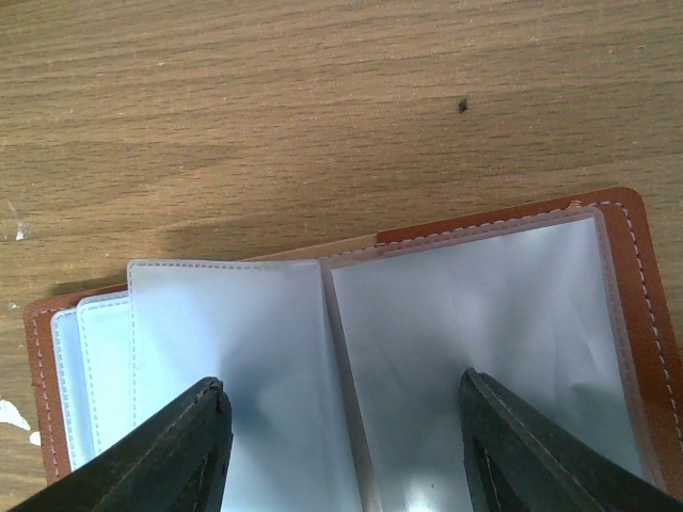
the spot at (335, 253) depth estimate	105mm
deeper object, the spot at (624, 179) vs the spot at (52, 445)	the spot at (52, 445)
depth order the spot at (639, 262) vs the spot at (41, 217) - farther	the spot at (41, 217)
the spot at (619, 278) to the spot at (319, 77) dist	86mm
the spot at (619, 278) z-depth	92mm
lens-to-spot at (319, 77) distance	107mm
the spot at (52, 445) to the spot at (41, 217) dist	65mm
